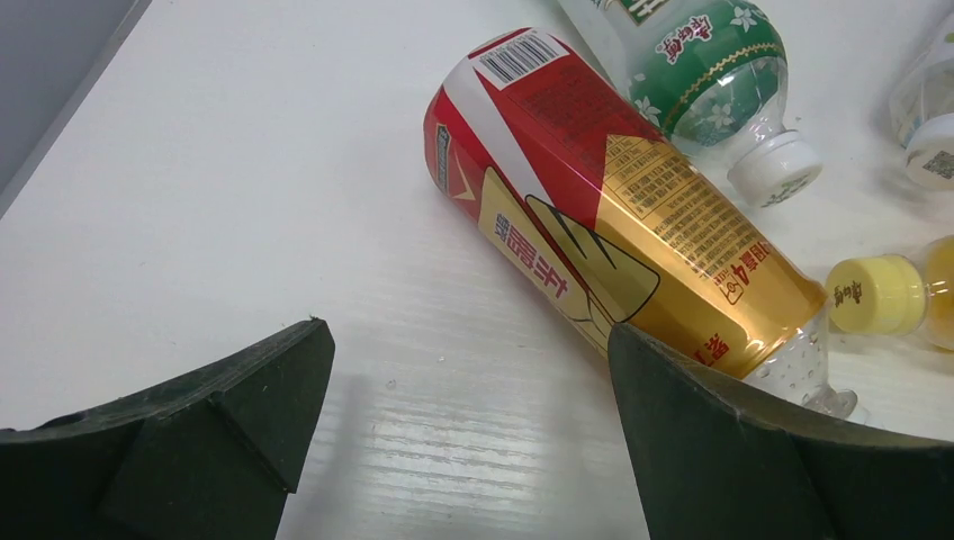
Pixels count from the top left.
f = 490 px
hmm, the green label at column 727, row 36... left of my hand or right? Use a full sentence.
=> The lateral correction needed for the green label at column 727, row 36 is to the right.
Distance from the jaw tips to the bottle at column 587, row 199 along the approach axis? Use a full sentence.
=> Along the tool axis, the bottle at column 587, row 199 sits beyond the tool tip by 3.1 centimetres.
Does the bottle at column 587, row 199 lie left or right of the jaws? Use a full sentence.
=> To grasp the bottle at column 587, row 199, the jaws have to slide right.
